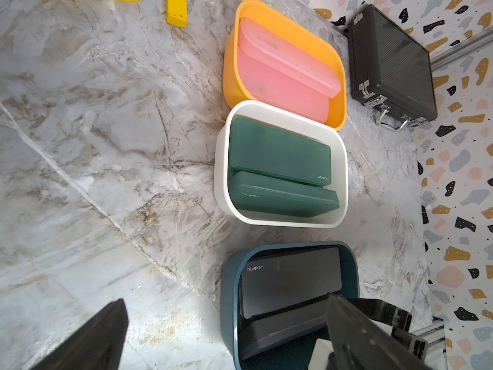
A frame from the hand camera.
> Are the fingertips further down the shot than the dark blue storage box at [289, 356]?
No.
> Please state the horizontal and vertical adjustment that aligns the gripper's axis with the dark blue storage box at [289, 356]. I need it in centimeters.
Aligning the claw with the dark blue storage box at [289, 356] in gripper coordinates takes 8.4 cm right and 22.5 cm down.
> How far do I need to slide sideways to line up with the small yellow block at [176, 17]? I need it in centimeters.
Roughly 7.7 cm left for the small yellow block at [176, 17].
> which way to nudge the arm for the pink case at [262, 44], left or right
I'd say right.
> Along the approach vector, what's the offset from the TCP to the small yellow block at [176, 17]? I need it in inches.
That'd be 12.9 in.
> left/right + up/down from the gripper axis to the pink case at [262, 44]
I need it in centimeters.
To center the pink case at [262, 44] on the tool axis, the gripper moves 5.4 cm right and 13.4 cm up.
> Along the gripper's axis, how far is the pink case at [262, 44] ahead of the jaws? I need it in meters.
About 0.314 m along the axis.
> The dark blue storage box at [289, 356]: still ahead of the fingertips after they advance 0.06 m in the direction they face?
yes
